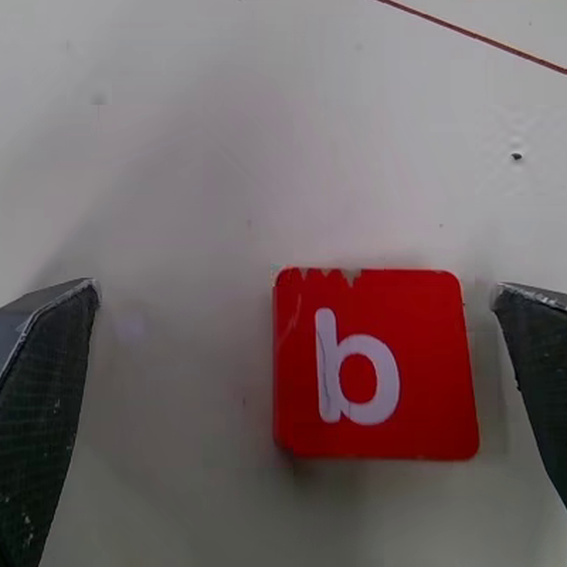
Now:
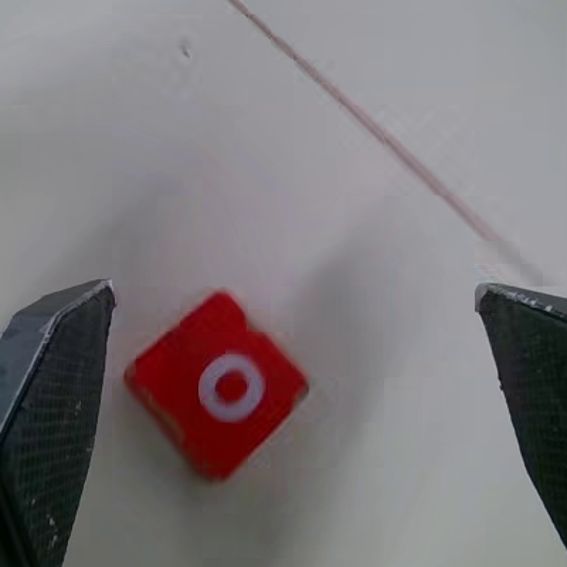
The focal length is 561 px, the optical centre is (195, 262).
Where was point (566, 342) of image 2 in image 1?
on the gripper
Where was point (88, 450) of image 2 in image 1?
on the gripper
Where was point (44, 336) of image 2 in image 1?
on the gripper
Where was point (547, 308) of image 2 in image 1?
on the gripper
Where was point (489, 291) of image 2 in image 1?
on the gripper
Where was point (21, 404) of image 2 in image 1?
on the gripper
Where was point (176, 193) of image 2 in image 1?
out of view
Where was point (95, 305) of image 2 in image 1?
on the gripper
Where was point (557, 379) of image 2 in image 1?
on the gripper
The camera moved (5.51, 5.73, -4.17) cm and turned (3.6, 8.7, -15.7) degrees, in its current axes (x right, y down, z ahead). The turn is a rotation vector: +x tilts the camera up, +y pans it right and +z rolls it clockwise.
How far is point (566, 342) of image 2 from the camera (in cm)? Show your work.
Same point in image 1: it moves with the camera, so can't triangulate
Depth ~ 7.3 cm
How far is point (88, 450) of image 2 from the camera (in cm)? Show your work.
Same point in image 1: it moves with the camera, so can't triangulate
Depth ~ 8.5 cm
